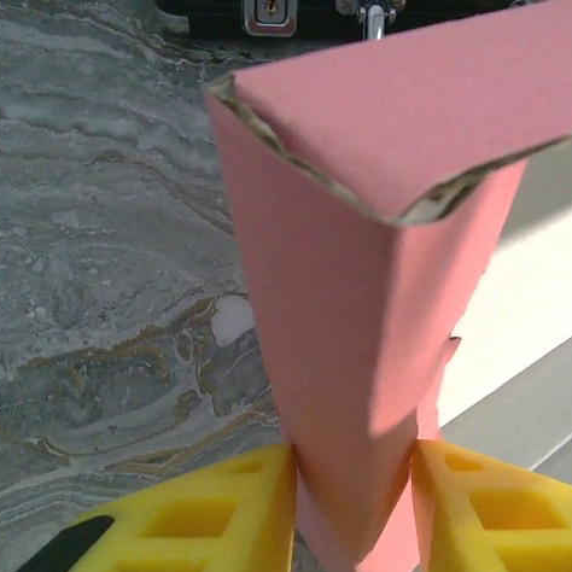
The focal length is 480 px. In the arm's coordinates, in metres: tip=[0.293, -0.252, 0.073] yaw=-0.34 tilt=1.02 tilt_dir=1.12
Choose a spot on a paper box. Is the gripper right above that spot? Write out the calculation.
Paper box: pixel (372, 156)
Where the gripper would land: (351, 468)
Offset right in the picture ≈ -0.009 m (as if seen from straight overhead; perspective puts the point's pixel right of the landing spot)
Offset up in the picture ≈ 0.018 m
Picture right, in the arm's axes = (cos(yaw), sin(yaw)) = (cos(-0.34), sin(-0.34)) = (0.943, -0.333)
Picture up, in the arm's axes = (-sin(yaw), cos(yaw)) = (0.333, 0.943)
Move = offset right × picture right + offset up × picture up = -0.009 × (0.943, -0.333) + 0.018 × (0.333, 0.943) = (-0.002, 0.020) m
New position = tip + move = (0.293, -0.252) + (-0.002, 0.020) = (0.291, -0.232) m
Length of the move = √((-0.002)² + 0.020²) = 0.02010 m
Lined up (within 0.02 m)? 0.02010 ≥ 0.02, so no
